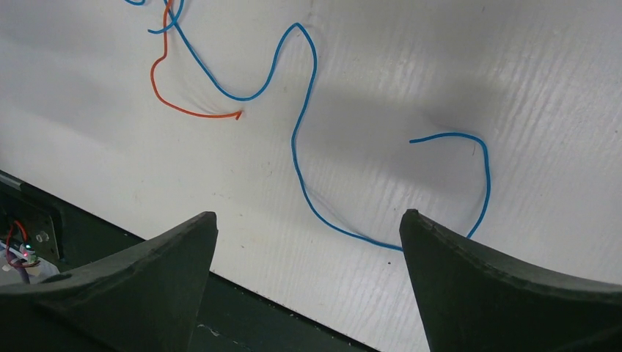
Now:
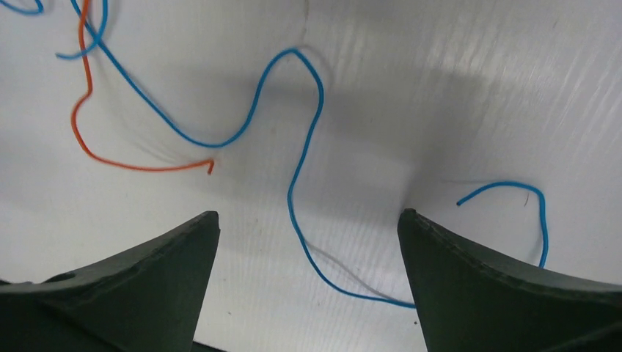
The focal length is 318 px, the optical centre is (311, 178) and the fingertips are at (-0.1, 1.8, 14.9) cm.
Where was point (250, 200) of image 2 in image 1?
[265, 144]
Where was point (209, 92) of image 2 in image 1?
[242, 59]
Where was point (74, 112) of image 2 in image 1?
[153, 67]
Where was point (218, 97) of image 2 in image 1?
[248, 63]
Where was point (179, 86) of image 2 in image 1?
[223, 54]
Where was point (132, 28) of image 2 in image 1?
[197, 14]
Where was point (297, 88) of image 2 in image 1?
[302, 57]
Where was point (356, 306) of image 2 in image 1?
[342, 241]
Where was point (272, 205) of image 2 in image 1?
[281, 150]
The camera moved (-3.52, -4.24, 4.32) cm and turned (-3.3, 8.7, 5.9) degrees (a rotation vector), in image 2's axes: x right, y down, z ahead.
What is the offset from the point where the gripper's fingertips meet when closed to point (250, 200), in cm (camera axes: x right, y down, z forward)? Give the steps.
In image 1: (265, 144)
Lens distortion: small
Without the rotation = (265, 144) rotated by (3.3, -8.7, -5.9) degrees = (209, 131)
Shift in y = 131 - 200 = -69 px
Pixels from centre = 131 - 178 = -47 px
Depth = (focal length * move down - pixels from centre * move ahead) / shift = (318 * (-4.24) - (-47) * 4.32) / (-69) = (-1348.32 - (-203.04)) / (-69) = -1145.28 / (-69) = 16.6 cm
Right of the camera = (x - centre x) * depth / focal length = (250 - 311) * 16.6 / 318 = -3.2 cm
Down from the camera = (y - centre y) * depth / focal length = (200 - 178) * 16.6 / 318 = 1.1 cm
Offset = (right, down, depth) - fingertips = (-3.2, 1.1, 16.6) - (-0.1, 1.8, 14.9) = (-3.1, -0.7, 1.7) cm
Between the fingers? no
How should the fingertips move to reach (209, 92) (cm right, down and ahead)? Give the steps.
In image 1: (242, 59)
Lens distortion: small
Without the rotation = (242, 59) rotated by (3.3, -8.7, -5.9) degrees = (173, 42)
Shift in y = 42 - 92 = -50 px
Pixels from centre = 42 - 178 = -136 px
Depth = (focal length * move down - pixels from centre * move ahead) / shift = (318 * (-4.24) - (-136) * 4.32) / (-50) = (-1348.32 - (-587.52)) / (-50) = -760.8 / (-50) = 15.2 cm
Right of the camera = (x - centre x) * depth / focal length = (209 - 311) * 15.2 / 318 = -4.9 cm
Down from the camera = (y - centre y) * depth / focal length = (92 - 178) * 15.2 / 318 = -4.1 cm
Offset = (right, down, depth) - fingertips = (-4.9, -4.1, 15.2) - (-0.1, 1.8, 14.9) = (-4.8, -5.9, 0.3) cm
Between the fingers? no
